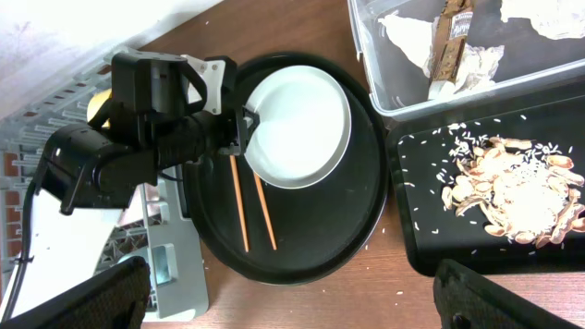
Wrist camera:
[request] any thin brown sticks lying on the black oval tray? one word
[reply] Yes
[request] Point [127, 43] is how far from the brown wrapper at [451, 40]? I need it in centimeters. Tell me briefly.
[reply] roughly 62.2 cm
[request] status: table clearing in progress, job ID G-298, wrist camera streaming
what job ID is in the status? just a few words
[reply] Job ID G-298
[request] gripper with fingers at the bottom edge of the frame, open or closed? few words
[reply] It's open
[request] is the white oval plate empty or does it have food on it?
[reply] The white oval plate is empty.
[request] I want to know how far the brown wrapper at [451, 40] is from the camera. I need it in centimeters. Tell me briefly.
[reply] It's about 34.9 cm away.
